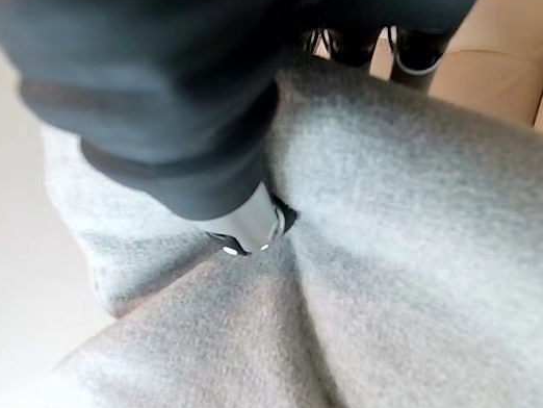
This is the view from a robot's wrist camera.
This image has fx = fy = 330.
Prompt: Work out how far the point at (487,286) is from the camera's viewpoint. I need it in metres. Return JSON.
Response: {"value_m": 0.088}

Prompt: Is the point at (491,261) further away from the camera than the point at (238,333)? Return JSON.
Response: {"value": false}

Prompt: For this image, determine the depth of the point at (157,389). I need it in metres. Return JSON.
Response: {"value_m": 0.108}

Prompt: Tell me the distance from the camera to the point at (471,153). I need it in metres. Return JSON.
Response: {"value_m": 0.083}

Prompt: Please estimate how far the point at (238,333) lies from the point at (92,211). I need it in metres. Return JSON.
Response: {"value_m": 0.064}

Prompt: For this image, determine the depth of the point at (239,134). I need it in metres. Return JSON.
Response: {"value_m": 0.073}

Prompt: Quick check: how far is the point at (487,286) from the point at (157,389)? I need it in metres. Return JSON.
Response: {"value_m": 0.104}

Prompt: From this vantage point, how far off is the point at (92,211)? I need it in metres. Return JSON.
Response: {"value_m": 0.113}

